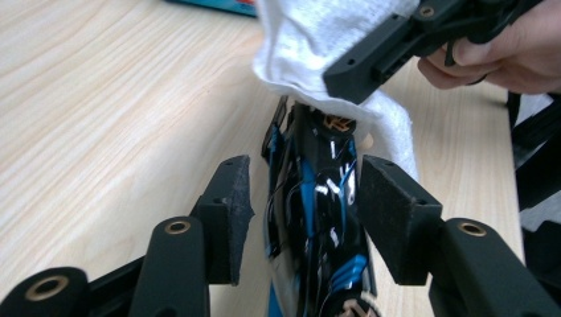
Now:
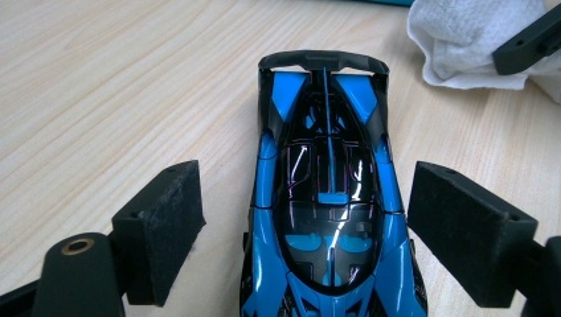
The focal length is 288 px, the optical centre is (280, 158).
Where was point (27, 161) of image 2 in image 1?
out of view
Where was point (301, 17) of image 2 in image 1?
[196, 29]
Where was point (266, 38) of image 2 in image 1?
[161, 50]
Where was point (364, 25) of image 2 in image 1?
[254, 40]
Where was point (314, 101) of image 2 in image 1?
moved
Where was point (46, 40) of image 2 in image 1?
out of view
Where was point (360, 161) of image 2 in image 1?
moved
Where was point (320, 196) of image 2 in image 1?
moved
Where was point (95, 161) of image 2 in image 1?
out of view
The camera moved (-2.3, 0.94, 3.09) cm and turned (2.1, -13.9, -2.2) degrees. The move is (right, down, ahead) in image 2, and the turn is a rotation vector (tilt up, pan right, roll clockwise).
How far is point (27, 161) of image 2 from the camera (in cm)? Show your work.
In image 1: out of view, so can't triangulate
Depth by eye ≈ 15.4 cm
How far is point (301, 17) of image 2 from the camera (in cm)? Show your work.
In image 1: (196, 29)
Lens distortion: small
Without the rotation = (196, 29) rotated by (-2.1, 13.9, 2.2) degrees = (273, 44)
Disparity in x = 273 - 301 = -28 px
Pixels from centre = 273 - 280 = -7 px
Depth = (focal length * move right - pixels from centre * move ahead) / disparity = (288 * (-2.3) - (-7) * 3.09) / (-28) = (-662.4 - (-21.63)) / (-28) = -640.77 / (-28) = 22.9 cm
